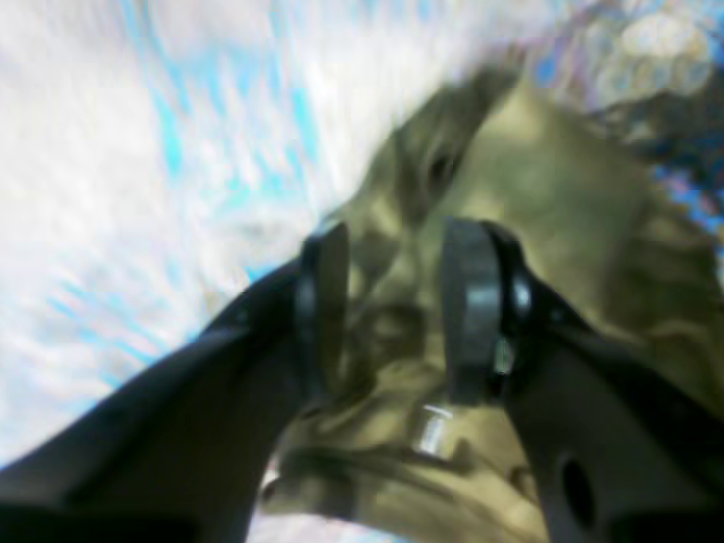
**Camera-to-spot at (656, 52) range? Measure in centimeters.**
about 21.4 centimeters

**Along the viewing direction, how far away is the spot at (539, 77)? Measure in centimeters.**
about 22.7 centimeters

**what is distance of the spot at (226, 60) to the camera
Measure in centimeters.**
about 24.0 centimeters

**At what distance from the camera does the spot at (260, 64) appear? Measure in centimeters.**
about 23.7 centimeters

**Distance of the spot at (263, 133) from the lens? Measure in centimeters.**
about 23.1 centimeters

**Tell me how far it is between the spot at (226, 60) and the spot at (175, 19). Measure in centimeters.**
about 3.9 centimeters

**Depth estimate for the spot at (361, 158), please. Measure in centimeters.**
about 22.5 centimeters

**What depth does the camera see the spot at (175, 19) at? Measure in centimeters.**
about 24.7 centimeters

